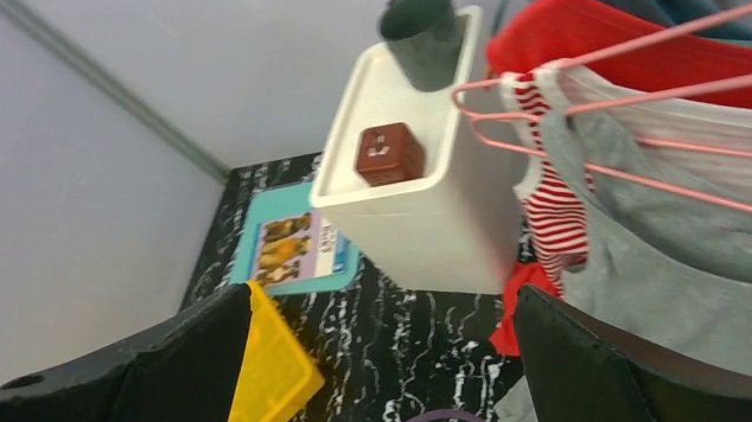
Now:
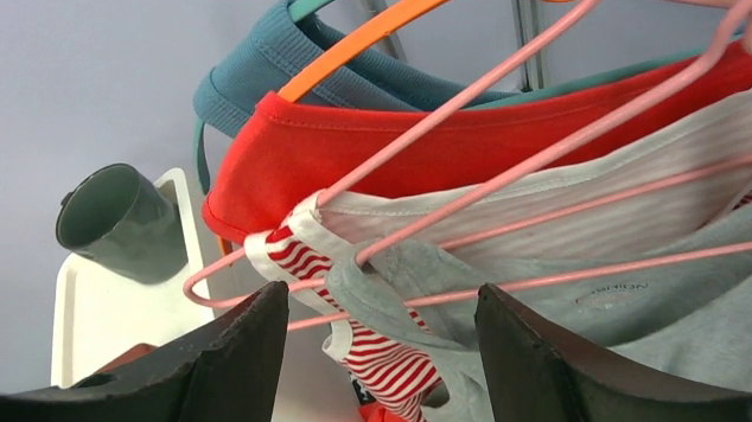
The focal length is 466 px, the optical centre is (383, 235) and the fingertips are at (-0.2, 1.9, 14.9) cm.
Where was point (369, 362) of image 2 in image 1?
[543, 208]
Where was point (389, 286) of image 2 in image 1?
[579, 142]
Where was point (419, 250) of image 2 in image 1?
[614, 129]
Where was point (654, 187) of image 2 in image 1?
out of view
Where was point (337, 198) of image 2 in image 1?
[574, 68]
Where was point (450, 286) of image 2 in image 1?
[623, 166]
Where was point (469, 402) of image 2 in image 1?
[599, 272]
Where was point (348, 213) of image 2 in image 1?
[577, 83]
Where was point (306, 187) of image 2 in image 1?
[558, 53]
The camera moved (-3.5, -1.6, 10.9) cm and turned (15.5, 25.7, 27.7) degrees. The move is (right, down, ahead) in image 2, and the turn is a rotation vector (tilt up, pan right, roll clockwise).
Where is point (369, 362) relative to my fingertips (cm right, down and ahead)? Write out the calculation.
Match in image 1: (543, 208)
Lens distortion: small
With the camera's turn undone = (543, 208) rotated by (-15.5, -25.7, -27.7) degrees = (335, 311)
Disparity in y = 311 - 362 = -51 px
Pixels from centre = 311 - 235 = 76 px
Depth = (focal length · move down - pixels from centre · move ahead) / disparity = (466 · (-1.6) - 76 · 10.9) / (-51) = (-745.6 - 828.4) / (-51) = -1574 / (-51) = 30.9 cm
Right of the camera = (x - centre x) · depth / focal length = (369 - 383) · 30.9 / 466 = -0.9 cm
Down from the camera = (y - centre y) · depth / focal length = (362 - 235) · 30.9 / 466 = 8.4 cm
From the fingertips = (right, down, depth) - fingertips = (-0.9, 8.4, 30.9) - (-0.2, 1.9, 14.9) = (-0.7, 6.5, 16.0) cm
Would closing now pinch that exact spot? no
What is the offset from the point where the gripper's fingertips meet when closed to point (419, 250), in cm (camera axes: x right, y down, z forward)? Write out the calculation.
Match in image 1: (614, 129)
Lens distortion: small
With the camera's turn undone = (614, 129) rotated by (-15.5, -25.7, -27.7) degrees = (354, 221)
Disparity in x = 354 - 419 = -65 px
Pixels from centre = 354 - 383 = -29 px
Depth = (focal length · move right - pixels from centre · move ahead) / disparity = (466 · (-3.5) - (-29) · 10.9) / (-65) = (-1631 - (-316.1)) / (-65) = -1314.9 / (-65) = 20.2 cm
Right of the camera = (x - centre x) · depth / focal length = (419 - 383) · 20.2 / 466 = 1.6 cm
Down from the camera = (y - centre y) · depth / focal length = (250 - 235) · 20.2 / 466 = 0.7 cm
From the fingertips = (right, down, depth) - fingertips = (1.6, 0.7, 20.2) - (-0.2, 1.9, 14.9) = (1.8, -1.2, 5.3) cm
Would closing now pinch that exact spot? no
